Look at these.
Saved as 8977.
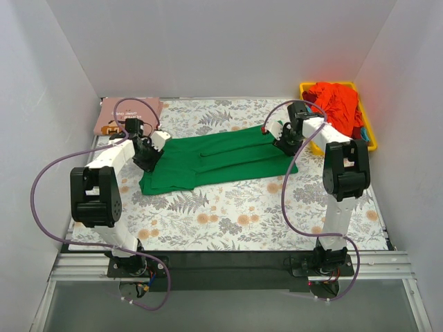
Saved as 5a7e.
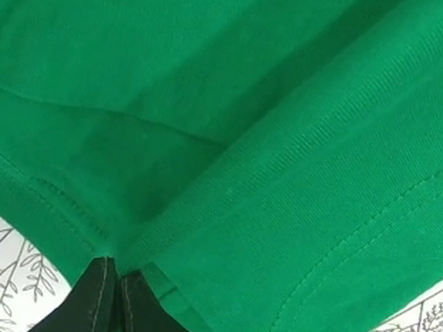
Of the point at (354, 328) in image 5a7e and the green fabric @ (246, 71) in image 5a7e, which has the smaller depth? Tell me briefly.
The green fabric @ (246, 71) in image 5a7e is in front.

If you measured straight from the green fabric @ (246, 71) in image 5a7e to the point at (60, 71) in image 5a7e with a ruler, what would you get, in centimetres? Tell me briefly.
Estimated: 5.5 cm.

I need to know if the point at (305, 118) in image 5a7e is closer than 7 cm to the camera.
Nope.

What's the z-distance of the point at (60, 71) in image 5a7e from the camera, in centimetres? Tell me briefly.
It's about 16.3 cm away.

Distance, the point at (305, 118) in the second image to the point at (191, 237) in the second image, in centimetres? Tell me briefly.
My estimate is 5.0 cm.

